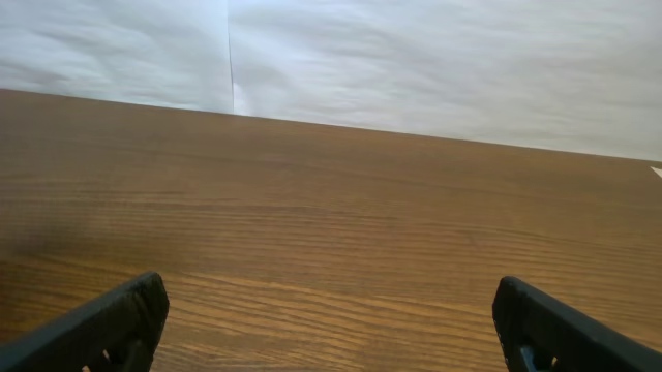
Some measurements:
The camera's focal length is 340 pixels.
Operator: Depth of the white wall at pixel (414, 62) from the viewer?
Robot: ~56.1 centimetres
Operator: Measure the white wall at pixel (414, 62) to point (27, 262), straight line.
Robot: ~56.3 centimetres
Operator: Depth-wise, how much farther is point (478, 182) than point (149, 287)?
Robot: ~41.3 centimetres
